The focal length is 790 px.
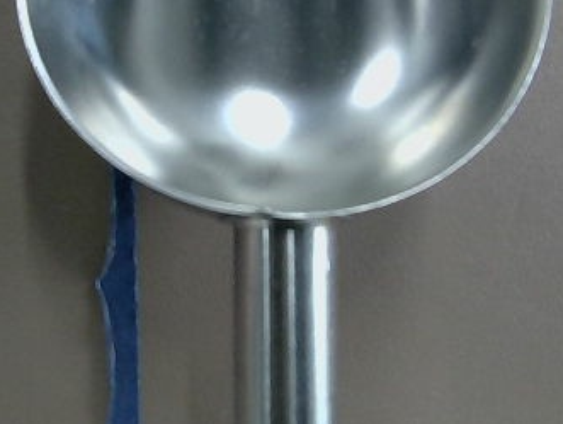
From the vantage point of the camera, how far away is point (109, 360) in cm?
19.0

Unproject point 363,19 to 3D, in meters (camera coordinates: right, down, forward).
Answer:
(0.015, -0.035, 0.142)

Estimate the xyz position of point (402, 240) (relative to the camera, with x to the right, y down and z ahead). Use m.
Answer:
(0.030, 0.007, 0.199)

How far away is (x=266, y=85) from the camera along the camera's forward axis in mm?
139

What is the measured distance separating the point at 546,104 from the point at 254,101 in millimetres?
96

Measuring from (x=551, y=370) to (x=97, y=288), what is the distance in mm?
115

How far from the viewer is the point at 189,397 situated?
193 millimetres

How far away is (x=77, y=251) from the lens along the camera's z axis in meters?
0.188

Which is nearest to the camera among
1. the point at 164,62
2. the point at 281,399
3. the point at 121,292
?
the point at 281,399

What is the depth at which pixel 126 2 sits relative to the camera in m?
0.136

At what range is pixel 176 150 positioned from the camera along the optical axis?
13.3cm

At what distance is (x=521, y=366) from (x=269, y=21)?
11.5cm

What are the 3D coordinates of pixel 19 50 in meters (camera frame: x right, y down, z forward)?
(-0.063, -0.039, 0.184)

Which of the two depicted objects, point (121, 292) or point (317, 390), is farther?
point (121, 292)

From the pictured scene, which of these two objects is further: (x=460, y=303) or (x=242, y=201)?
(x=460, y=303)

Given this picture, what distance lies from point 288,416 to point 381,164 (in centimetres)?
4.8

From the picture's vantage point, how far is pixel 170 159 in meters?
0.132

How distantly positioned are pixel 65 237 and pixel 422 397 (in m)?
0.097

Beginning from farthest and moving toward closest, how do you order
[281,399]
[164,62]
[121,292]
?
[121,292] > [164,62] > [281,399]

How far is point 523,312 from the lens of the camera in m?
0.204

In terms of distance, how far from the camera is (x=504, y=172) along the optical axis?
0.662 ft

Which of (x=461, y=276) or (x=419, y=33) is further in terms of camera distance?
(x=461, y=276)
